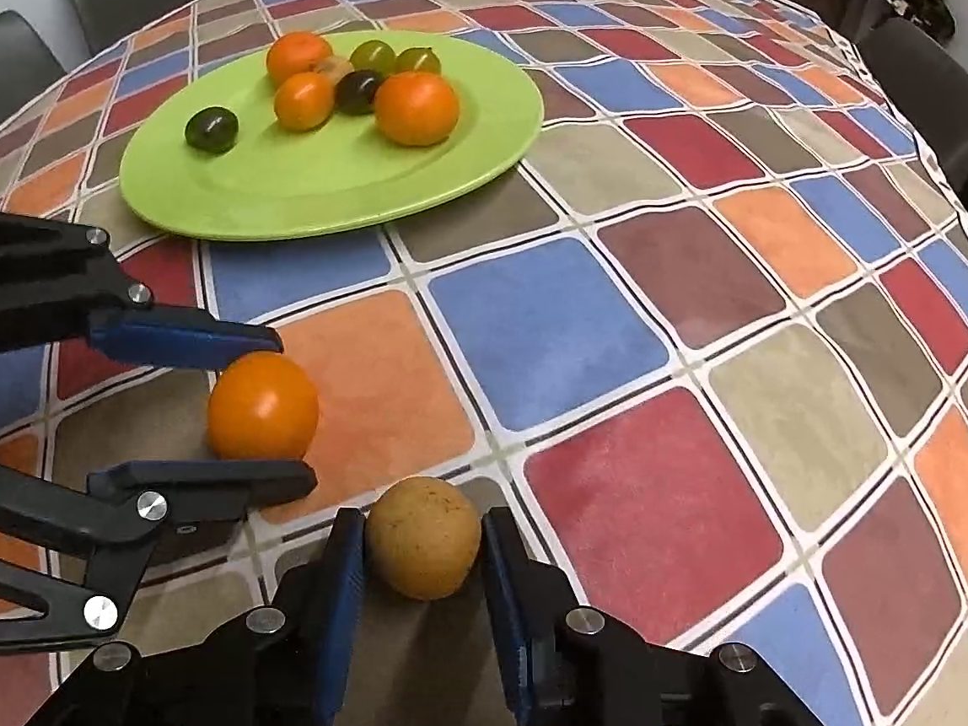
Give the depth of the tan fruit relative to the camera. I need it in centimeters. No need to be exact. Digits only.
10
